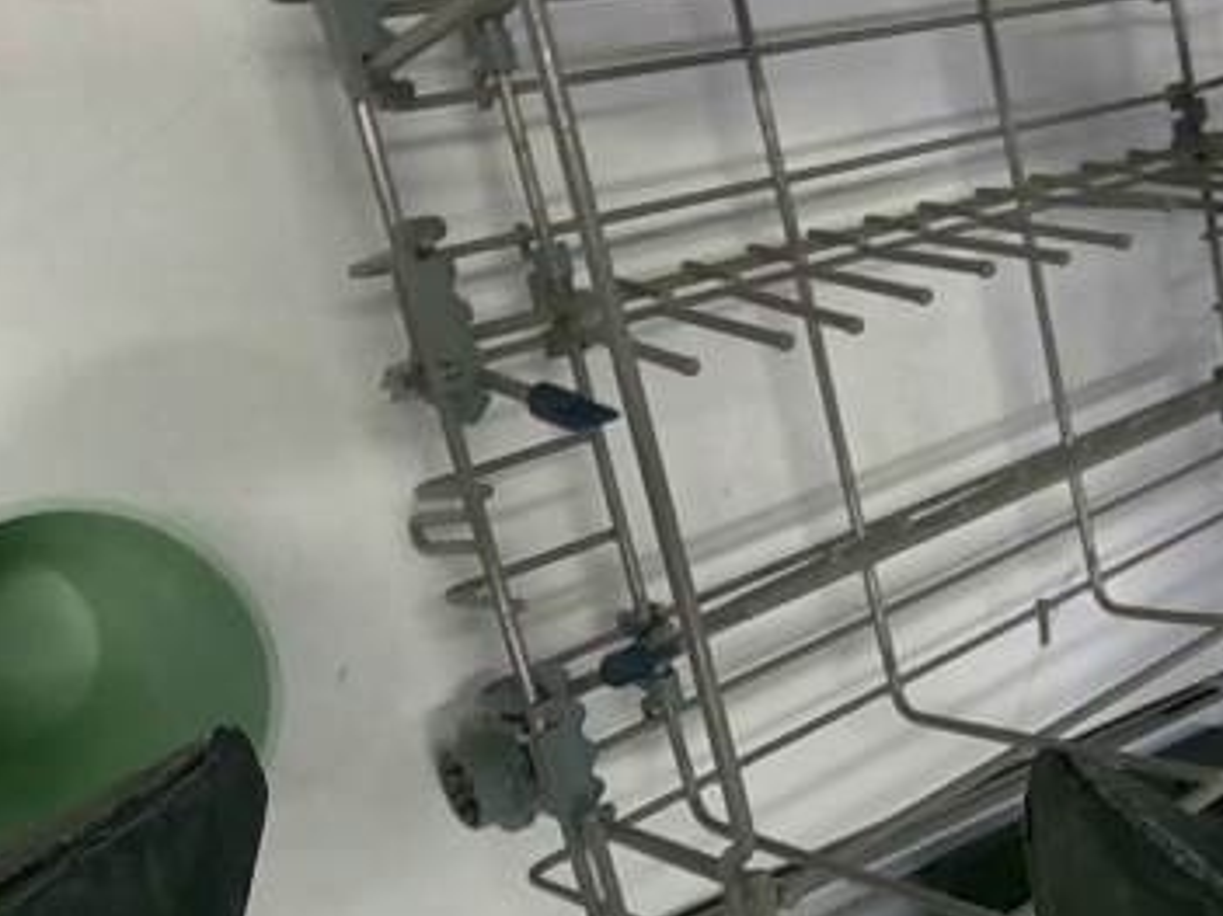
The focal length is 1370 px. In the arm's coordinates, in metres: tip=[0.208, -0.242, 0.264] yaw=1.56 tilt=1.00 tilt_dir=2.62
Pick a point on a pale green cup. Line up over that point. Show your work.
Pale green cup: pixel (54, 677)
Where the gripper would land: (96, 632)
Offset right in the picture: about -0.008 m
Offset up in the picture: about -0.012 m
Picture right, in the arm's axes = (cos(yaw), sin(yaw)) = (cos(1.56), sin(1.56)) = (0.011, 1.000)
Picture up, in the arm's axes = (-sin(yaw), cos(yaw)) = (-1.000, 0.011)
Move = offset right * picture right + offset up * picture up = -0.008 * (0.011, 1.000) + (-0.012) * (-1.000, 0.011) = (0.012, -0.008) m
Goal = tip + move = (0.208, -0.242) + (0.012, -0.008) = (0.220, -0.250) m
Distance to move = sqrt(0.012^2 + (-0.008)^2) = 0.014 m
Lined up before the move (within 0.02 m)? 0.014 < 0.02, so yes
